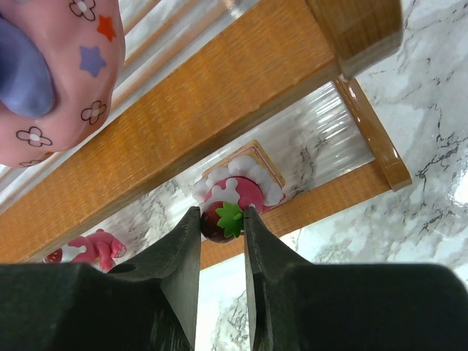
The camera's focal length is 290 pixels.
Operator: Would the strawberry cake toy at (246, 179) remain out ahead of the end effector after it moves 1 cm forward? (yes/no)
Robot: yes
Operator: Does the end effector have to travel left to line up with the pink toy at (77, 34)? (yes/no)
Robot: yes
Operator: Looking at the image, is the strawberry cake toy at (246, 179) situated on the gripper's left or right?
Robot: right
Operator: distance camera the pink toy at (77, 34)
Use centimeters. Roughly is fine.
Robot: about 6 cm
